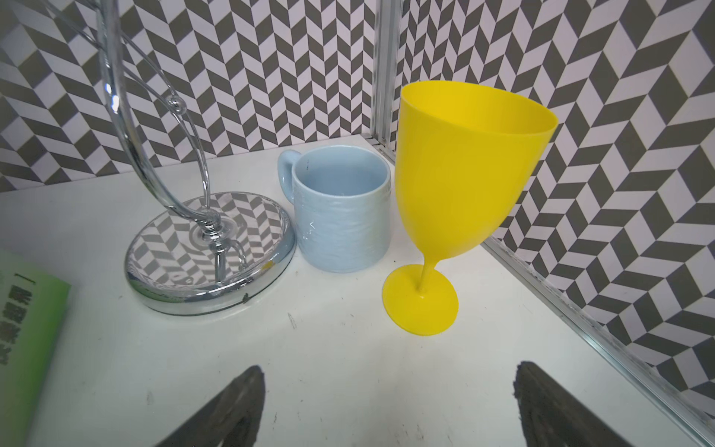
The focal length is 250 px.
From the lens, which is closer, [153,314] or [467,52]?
[153,314]

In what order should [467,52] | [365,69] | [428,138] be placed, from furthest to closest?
[365,69] > [467,52] > [428,138]

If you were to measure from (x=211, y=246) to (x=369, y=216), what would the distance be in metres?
0.164

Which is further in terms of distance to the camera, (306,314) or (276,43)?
(276,43)

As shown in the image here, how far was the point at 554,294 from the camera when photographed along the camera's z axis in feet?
0.980

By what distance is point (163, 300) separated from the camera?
214 mm

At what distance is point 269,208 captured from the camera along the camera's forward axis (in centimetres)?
30.1

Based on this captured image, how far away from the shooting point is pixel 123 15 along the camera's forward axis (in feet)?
0.963

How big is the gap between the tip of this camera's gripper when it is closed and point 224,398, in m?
0.053

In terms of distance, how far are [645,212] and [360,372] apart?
0.923 feet

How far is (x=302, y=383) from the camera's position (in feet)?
0.622

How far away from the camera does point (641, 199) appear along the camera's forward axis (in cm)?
22.1

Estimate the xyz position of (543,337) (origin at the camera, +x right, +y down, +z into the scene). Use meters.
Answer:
(0.167, 0.096, 0.242)

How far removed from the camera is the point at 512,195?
0.132 metres

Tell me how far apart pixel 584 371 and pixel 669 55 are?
244 millimetres

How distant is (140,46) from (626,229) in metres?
0.578

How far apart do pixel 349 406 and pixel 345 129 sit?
18.24 inches

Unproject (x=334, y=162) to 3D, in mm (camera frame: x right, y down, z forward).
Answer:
(-41, -71, 277)

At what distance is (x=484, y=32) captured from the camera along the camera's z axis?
295mm

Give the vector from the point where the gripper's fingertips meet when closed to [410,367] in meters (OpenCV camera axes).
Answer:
(0.027, 0.053, 0.111)

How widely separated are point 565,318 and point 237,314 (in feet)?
1.106

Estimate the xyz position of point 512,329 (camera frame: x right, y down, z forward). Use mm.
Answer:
(136, 88, 243)

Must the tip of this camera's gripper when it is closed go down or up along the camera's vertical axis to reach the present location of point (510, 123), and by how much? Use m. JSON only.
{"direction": "up", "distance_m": 0.115}

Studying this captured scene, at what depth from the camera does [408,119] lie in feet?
0.430

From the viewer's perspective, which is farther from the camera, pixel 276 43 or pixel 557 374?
pixel 276 43

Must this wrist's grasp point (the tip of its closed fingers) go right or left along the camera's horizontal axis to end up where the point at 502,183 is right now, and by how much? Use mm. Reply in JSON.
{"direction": "right", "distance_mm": 60}

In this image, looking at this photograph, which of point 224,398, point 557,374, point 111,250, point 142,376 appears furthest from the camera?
point 111,250
